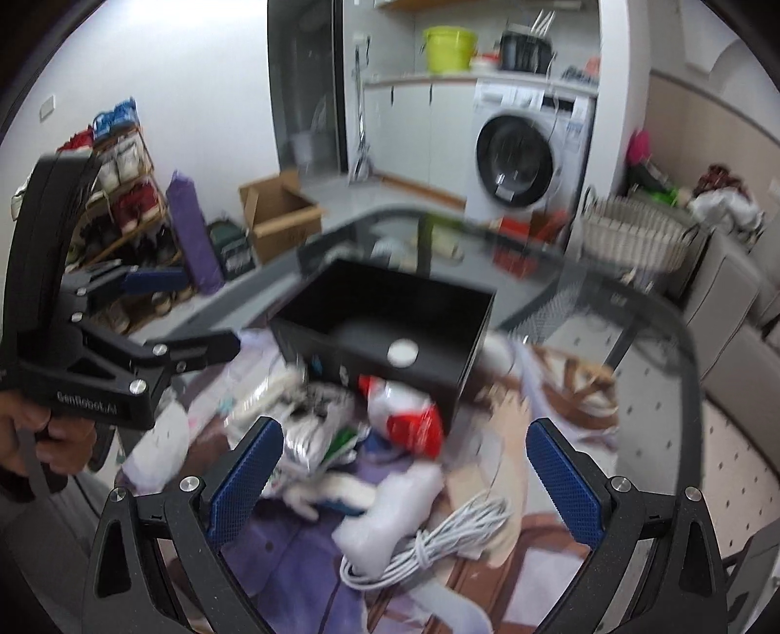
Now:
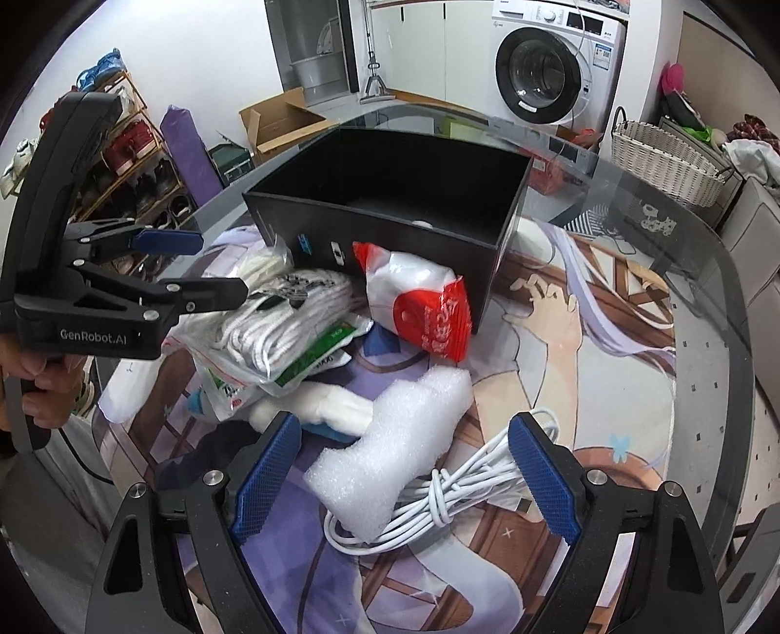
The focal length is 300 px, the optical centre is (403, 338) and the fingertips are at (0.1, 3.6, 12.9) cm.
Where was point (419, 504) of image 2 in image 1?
[408, 552]
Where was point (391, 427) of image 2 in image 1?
[388, 502]
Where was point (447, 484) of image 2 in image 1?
[428, 539]
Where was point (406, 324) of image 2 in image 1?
[396, 434]
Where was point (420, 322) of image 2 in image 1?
[406, 434]
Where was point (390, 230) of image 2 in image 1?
[385, 366]
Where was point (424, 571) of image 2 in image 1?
[414, 604]
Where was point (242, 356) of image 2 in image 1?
[285, 450]
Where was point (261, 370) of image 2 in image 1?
[301, 463]
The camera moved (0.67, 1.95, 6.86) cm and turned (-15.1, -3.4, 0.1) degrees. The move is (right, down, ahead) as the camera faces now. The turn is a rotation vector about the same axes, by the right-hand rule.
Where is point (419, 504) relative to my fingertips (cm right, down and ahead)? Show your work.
Same point in image 1: (408, 552)
Lens distortion: too large to triangulate
Depth ≈ 11.5 cm
Right of the camera ≈ 0.6 cm
Down from the camera ≈ 7.1 cm
From the fingertips = (right, down, depth) − fingertips = (0.6, 7.1, 11.5) − (0.1, 3.6, 12.9) = (0.5, 3.5, -1.4) cm
Is that point where the fingertips would close? no
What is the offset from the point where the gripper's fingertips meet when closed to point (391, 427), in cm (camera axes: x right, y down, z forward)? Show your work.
Same point in image 1: (388, 502)
Lens distortion: too large to triangulate
Depth ≈ 12.0 cm
Right of the camera = (x − centre x) × depth / focal length = (391 − 403) × 12.0 / 300 = -0.5 cm
Down from the camera = (y − centre y) × depth / focal length = (427 − 338) × 12.0 / 300 = 3.6 cm
From the fingertips = (right, down, depth) − fingertips = (-0.5, 3.6, 12.0) − (0.1, 3.6, 12.9) = (-0.6, 0.0, -0.9) cm
Is that point where the fingertips would close? yes
